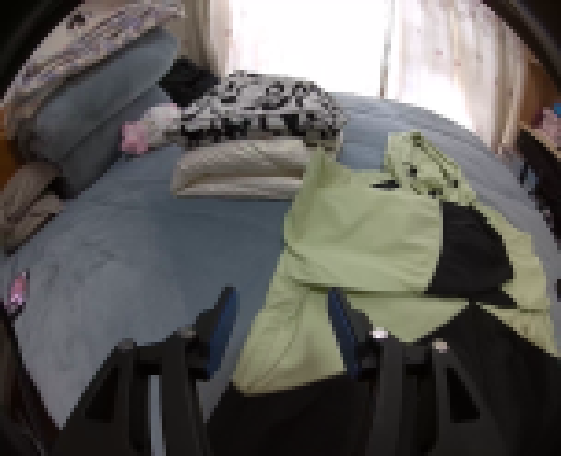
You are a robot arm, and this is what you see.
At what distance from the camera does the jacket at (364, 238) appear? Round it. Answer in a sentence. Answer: From the viewpoint of this photo, the jacket at (364, 238) is 11 inches away.
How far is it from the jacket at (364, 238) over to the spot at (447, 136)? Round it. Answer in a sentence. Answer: The jacket at (364, 238) and the spot at (447, 136) sit about 29 inches from each other.
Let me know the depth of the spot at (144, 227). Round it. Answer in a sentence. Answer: From where the picture was taken, the spot at (144, 227) is about 12 inches away.
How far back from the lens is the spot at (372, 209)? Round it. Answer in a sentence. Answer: The picture puts the spot at (372, 209) at a depth of 12 inches.
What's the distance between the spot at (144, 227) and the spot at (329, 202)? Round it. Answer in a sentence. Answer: The distance separating the spot at (144, 227) and the spot at (329, 202) is roughly 12 inches.
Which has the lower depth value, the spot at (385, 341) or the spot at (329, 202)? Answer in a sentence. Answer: Between the spot at (385, 341) and the spot at (329, 202), the one that comes first in depth is the spot at (385, 341).
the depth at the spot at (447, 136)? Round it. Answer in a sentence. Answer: By my estimate, the spot at (447, 136) is 23 inches from the camera.
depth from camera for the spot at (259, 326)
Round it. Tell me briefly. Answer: The depth at the spot at (259, 326) is 8 inches.
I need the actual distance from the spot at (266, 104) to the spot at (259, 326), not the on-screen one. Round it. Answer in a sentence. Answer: The distance of the spot at (266, 104) from the spot at (259, 326) is about 12 inches.
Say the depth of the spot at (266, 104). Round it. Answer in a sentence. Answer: The picture puts the spot at (266, 104) at a depth of 12 inches.
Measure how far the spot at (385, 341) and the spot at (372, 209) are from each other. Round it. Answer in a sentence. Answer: The spot at (372, 209) lies at a distance from the spot at (385, 341) of about 11 inches.
